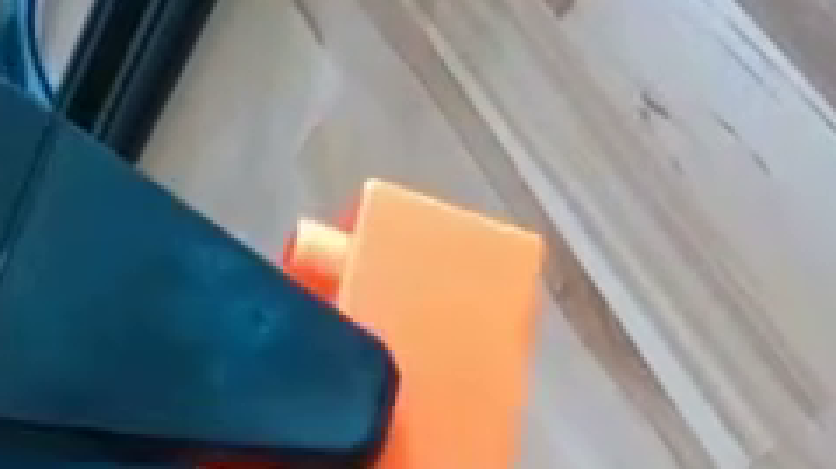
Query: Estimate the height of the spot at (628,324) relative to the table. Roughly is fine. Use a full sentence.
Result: Measured up from the table, the spot at (628,324) is at 0.00 meters.
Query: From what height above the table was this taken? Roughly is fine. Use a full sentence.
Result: The lens's height over the table is 0.29 meters.
